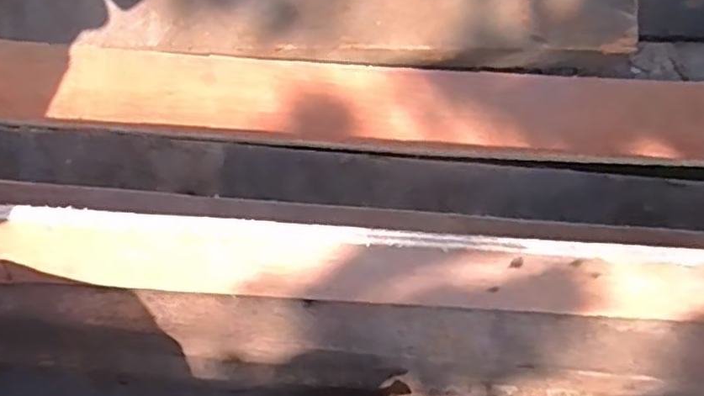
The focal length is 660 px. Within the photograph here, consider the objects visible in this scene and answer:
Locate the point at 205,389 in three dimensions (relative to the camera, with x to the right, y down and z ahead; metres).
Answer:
(-0.130, 0.170, 0.584)

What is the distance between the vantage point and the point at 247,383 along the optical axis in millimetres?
562

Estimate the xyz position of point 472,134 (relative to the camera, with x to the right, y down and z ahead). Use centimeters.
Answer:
(13.4, -7.1, 74.9)

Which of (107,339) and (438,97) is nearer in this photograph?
(107,339)

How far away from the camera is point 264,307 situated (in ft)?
1.760

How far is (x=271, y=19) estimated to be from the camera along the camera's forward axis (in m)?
0.763

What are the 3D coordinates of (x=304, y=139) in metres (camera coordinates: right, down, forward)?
(-0.053, -0.065, 0.729)

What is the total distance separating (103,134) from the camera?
0.685m

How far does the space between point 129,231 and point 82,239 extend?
0.036 meters

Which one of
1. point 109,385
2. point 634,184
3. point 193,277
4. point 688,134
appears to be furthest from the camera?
point 688,134

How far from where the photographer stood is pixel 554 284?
20.09 inches

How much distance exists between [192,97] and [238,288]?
29.7 centimetres

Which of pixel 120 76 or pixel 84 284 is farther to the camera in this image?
pixel 120 76

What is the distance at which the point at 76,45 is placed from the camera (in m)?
0.756

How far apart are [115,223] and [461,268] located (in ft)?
0.811

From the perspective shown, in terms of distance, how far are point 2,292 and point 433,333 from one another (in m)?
0.345

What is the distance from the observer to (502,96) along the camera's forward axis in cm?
79.3

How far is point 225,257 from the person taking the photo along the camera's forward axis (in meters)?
0.480

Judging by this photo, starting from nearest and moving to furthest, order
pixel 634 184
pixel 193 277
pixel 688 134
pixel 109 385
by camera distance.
pixel 193 277
pixel 109 385
pixel 634 184
pixel 688 134

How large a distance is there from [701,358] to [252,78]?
1.703ft

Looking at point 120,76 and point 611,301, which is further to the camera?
point 120,76

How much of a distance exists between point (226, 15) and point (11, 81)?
0.252 m

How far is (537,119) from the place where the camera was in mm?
774
